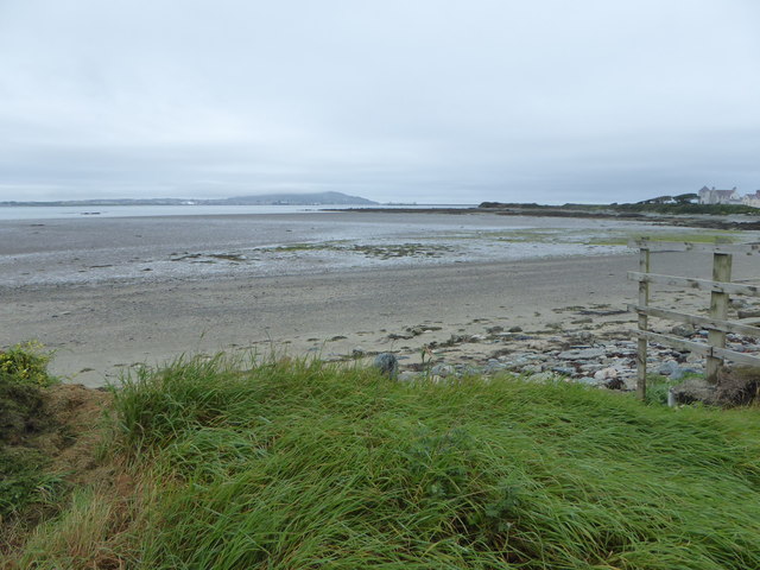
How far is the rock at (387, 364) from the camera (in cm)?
564.1
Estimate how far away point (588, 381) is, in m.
7.93
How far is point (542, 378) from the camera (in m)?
5.73
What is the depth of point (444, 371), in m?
8.17
